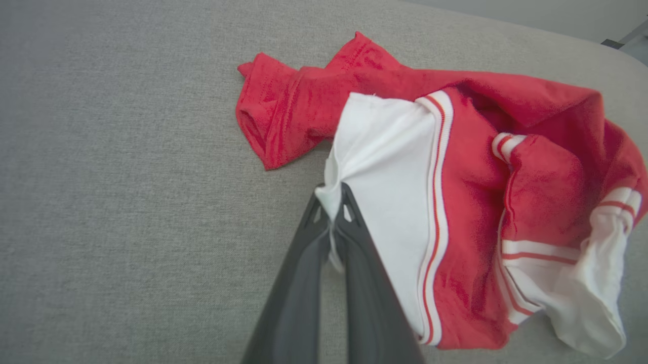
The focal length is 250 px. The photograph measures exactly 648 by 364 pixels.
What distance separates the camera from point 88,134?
17.7cm

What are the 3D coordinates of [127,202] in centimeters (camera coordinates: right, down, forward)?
(-13.2, 2.0, 16.4)

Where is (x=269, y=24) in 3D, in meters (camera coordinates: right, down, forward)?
(-0.055, -0.156, 0.253)

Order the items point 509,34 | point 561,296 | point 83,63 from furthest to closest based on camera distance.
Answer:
point 509,34 > point 83,63 > point 561,296

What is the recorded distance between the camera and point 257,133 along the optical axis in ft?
0.626

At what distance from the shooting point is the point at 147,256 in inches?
6.10

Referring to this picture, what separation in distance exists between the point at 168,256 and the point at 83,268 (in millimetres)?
51

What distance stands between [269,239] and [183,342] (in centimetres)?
7.7

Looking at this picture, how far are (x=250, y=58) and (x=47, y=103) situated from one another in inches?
6.46

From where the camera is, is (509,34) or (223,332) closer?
(223,332)

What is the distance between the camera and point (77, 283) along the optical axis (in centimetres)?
14.4

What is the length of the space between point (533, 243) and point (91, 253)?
27.1 cm

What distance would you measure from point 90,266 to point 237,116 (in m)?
0.138

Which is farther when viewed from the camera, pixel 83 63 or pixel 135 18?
pixel 135 18

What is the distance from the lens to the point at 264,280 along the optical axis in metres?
0.161

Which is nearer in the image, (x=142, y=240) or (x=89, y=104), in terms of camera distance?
(x=142, y=240)

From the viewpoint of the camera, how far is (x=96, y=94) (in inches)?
7.50

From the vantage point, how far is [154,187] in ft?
0.558

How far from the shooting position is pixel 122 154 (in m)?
0.175

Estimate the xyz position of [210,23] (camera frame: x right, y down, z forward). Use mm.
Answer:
(-111, -150, 241)

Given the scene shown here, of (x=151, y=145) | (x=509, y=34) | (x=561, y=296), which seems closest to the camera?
(x=561, y=296)

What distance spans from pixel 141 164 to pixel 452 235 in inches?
8.30

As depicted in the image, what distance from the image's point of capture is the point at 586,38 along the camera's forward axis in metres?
0.556
